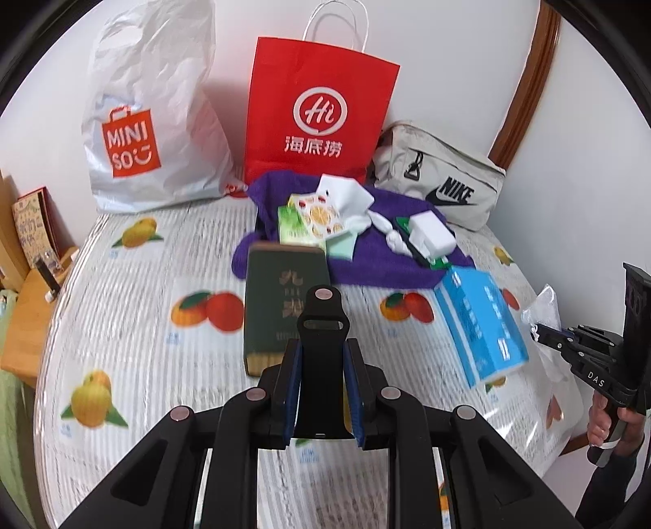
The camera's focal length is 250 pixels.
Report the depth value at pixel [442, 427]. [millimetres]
65 mm.

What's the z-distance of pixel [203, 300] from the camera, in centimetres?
25.7 cm.

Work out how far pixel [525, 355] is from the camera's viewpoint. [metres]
0.234 m.

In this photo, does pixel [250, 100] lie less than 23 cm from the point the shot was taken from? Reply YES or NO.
NO.

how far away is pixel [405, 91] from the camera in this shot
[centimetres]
42.0 cm.

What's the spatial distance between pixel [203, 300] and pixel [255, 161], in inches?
10.4 in.

